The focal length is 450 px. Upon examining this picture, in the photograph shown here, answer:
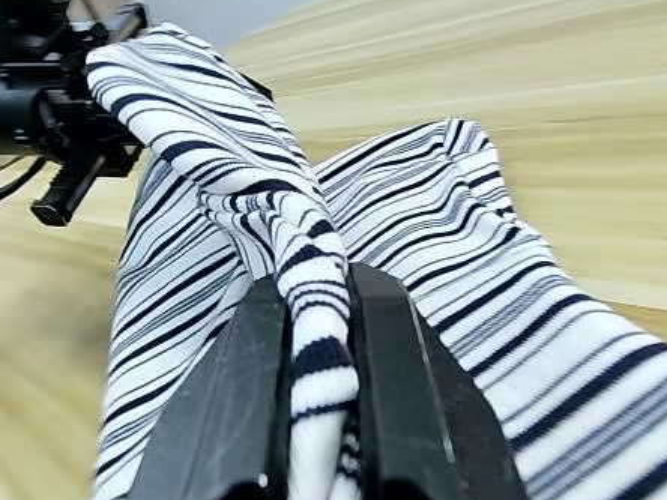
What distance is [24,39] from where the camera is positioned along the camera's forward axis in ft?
0.72

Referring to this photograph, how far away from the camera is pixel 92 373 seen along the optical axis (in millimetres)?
232

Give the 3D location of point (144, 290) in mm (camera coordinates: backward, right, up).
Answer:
(-212, -87, -19)

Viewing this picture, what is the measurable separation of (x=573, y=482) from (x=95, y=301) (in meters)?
0.28

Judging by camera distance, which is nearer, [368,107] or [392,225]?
[392,225]

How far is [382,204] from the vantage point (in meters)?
0.21

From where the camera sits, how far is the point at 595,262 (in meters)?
0.17

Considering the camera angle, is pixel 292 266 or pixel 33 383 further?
pixel 33 383

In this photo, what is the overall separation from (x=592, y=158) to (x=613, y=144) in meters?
0.01

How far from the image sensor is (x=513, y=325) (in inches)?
5.29

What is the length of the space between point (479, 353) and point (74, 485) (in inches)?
6.43

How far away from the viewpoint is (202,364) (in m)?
0.07

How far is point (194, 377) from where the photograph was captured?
6.5cm

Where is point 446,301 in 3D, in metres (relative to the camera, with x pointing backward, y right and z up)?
(-0.154, 0.038, -0.017)

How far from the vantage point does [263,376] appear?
0.06 m

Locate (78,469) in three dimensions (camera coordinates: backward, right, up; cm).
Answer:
(-18.5, -10.3, -8.8)

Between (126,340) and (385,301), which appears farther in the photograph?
(126,340)

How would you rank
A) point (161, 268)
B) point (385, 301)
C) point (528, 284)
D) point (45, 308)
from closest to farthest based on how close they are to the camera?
1. point (385, 301)
2. point (528, 284)
3. point (161, 268)
4. point (45, 308)

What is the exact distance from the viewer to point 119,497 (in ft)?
0.43

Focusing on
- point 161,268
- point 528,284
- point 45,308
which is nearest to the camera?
point 528,284

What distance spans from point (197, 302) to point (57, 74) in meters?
0.13

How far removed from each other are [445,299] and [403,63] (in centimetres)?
33.7

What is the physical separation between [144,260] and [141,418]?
93mm
